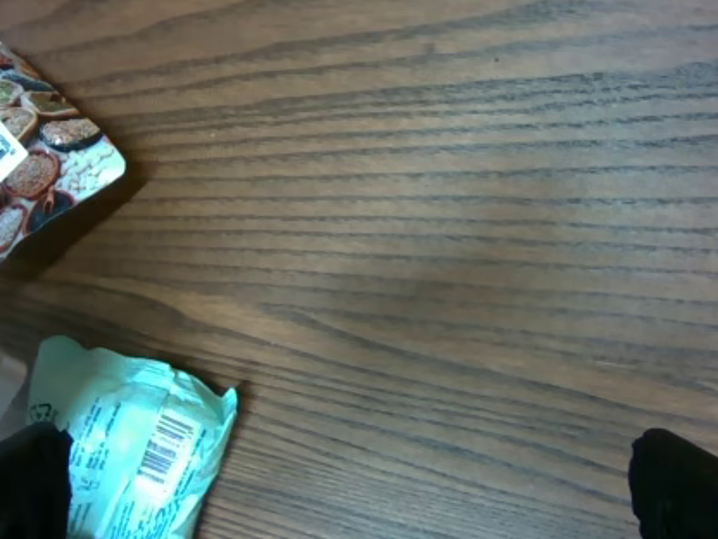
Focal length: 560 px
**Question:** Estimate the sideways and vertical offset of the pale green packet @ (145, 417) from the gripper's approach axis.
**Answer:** Left 3 in and down 3 in

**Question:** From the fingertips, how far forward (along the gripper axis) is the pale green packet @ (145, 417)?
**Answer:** 4 in

